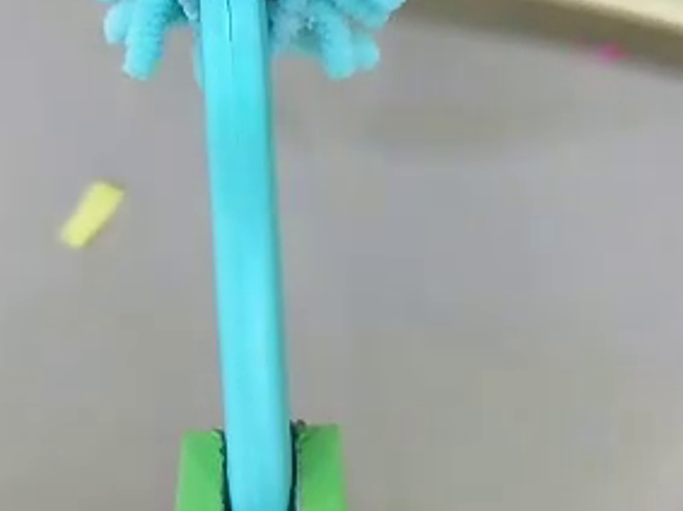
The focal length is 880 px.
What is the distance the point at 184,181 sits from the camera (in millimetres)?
561

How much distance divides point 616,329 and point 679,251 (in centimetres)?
6.3

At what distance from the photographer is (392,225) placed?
21.55 inches

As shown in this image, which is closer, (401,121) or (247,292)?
(247,292)

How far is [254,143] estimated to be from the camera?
0.416ft

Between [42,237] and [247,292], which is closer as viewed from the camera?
[247,292]

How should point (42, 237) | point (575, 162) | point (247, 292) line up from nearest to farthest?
point (247, 292), point (575, 162), point (42, 237)

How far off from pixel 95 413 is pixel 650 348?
36.7 cm

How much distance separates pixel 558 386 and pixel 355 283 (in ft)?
0.473

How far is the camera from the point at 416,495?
552 mm

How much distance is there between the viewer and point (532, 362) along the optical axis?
0.540m

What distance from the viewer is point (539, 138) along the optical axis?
0.535 meters

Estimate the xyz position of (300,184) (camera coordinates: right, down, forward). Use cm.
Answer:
(-2.5, -4.5, 55.3)

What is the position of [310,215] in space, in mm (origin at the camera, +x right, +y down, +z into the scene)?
(-19, -25, 552)

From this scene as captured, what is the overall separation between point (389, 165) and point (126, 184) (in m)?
0.173

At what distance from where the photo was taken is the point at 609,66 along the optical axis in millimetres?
529

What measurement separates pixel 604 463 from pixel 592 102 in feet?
0.743

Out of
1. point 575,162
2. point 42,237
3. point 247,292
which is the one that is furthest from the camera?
point 42,237

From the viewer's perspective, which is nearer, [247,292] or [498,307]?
[247,292]

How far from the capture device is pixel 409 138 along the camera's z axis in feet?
1.785

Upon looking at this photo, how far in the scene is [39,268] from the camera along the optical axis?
1.884 feet

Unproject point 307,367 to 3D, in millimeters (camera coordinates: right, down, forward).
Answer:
(-21, 71, 556)

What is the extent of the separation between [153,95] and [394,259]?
0.190 m
